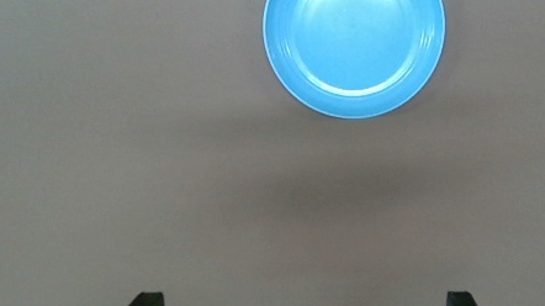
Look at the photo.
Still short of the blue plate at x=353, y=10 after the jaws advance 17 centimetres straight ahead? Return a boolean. True
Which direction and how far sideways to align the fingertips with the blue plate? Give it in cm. right: 2.8
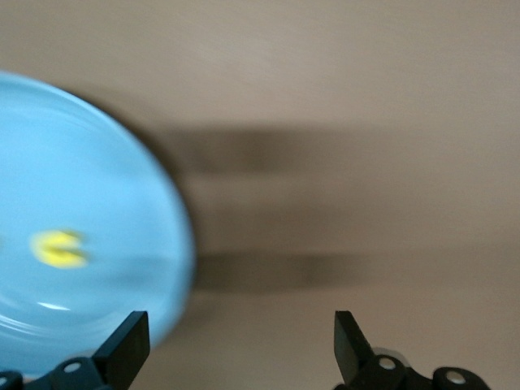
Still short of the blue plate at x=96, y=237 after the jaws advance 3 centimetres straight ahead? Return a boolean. True
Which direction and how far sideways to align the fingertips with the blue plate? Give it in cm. left: 10.0
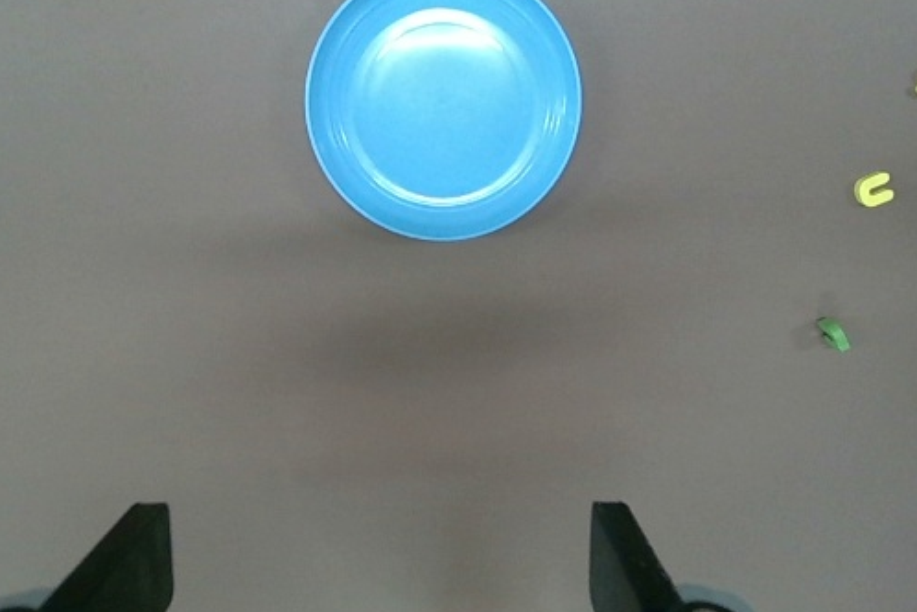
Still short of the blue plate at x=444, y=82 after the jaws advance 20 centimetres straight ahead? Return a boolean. True
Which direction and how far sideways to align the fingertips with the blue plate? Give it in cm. right: 2.2
